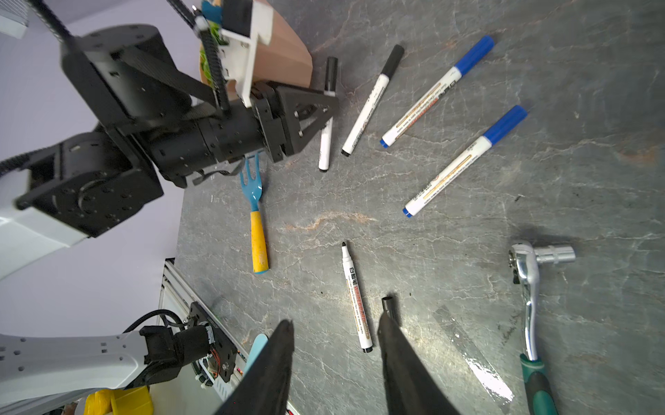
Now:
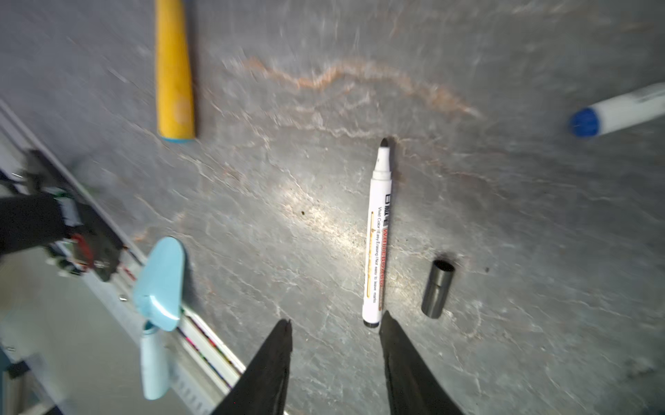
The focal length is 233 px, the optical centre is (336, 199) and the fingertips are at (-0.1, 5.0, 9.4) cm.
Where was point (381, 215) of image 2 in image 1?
[350, 279]
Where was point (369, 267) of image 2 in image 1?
[354, 311]
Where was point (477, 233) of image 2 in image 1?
[397, 275]
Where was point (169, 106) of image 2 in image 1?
[256, 256]
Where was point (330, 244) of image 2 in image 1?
[338, 307]
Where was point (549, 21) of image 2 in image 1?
[384, 179]
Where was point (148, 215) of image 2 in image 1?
[249, 322]
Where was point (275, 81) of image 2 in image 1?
[298, 231]
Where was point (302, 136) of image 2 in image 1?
[313, 252]
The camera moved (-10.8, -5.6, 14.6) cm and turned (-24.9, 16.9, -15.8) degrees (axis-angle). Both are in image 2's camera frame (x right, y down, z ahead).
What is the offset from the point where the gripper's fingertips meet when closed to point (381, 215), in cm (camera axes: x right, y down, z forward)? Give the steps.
Match in image 1: (350, 279)
Lens distortion: small
Without the rotation = (350, 279) rotated by (24.9, -16.9, 15.8) degrees = (273, 167)
Disparity in x = 273 - 381 = -108 px
Pixels from centre = 273 - 336 = -63 px
Depth = (focal length · move right - pixels from centre · move ahead) / disparity = (233 · (-10.8) - (-63) · 14.6) / (-108) = (-2516.4 - (-919.8)) / (-108) = -1596.6 / (-108) = 14.8 cm
Right of the camera = (x - centre x) · depth / focal length = (381 - 336) · 14.8 / 233 = 2.9 cm
Down from the camera = (y - centre y) · depth / focal length = (215 - 199) · 14.8 / 233 = 1.0 cm
From the fingertips = (right, down, depth) - fingertips = (2.9, 1.0, 14.8) - (-0.1, 5.0, 9.4) = (3.0, -4.0, 5.4) cm
Would closing now pinch that exact spot? no
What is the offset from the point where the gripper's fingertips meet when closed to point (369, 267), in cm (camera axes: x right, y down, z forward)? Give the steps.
Match in image 1: (354, 311)
Lens distortion: small
Without the rotation = (354, 311) rotated by (24.9, -16.9, 15.8) degrees = (270, 196)
Disparity in x = 270 - 369 = -99 px
Pixels from centre = 270 - 336 = -66 px
Depth = (focal length · move right - pixels from centre · move ahead) / disparity = (233 · (-10.8) - (-66) · 14.6) / (-99) = (-2516.4 - (-963.6)) / (-99) = -1552.8 / (-99) = 15.7 cm
Right of the camera ≈ 2.3 cm
Down from the camera ≈ 4.3 cm
From the fingertips = (right, down, depth) - fingertips = (2.3, 4.3, 15.7) - (-0.1, 5.0, 9.4) = (2.4, -0.7, 6.3) cm
Would closing now pinch that exact spot? no
